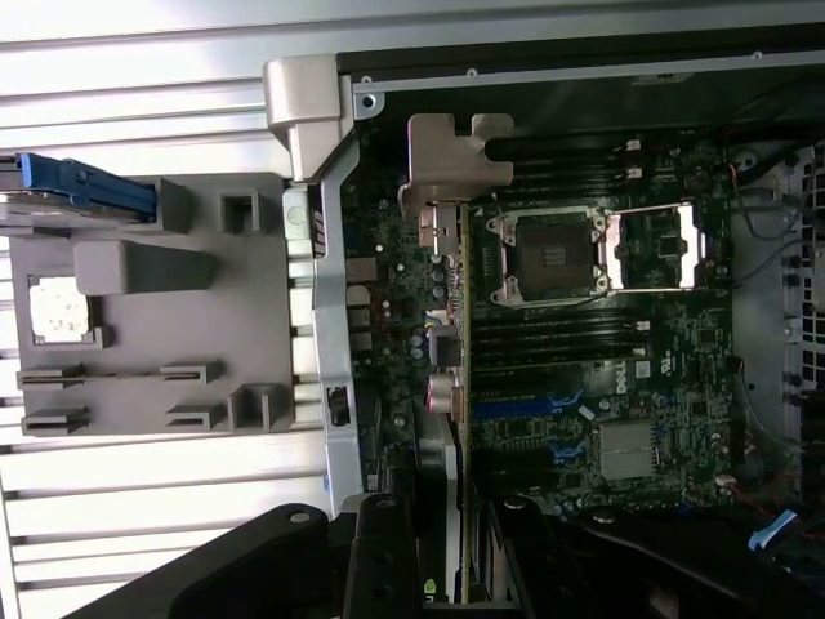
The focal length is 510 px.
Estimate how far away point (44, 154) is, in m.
0.401
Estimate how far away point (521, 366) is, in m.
0.400
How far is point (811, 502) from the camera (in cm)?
36.5
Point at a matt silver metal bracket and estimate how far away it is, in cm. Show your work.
Position in the image: (311, 119)
Endpoints: (305, 57), (316, 180)
Apparent span = sqrt((316 - 305)^2 + (180 - 57)^2) = 123 px
True span: about 5.6 cm
Distance from the camera = focal length * true span / apparent span = 510 * 5.6 / 123 = 23.2 cm
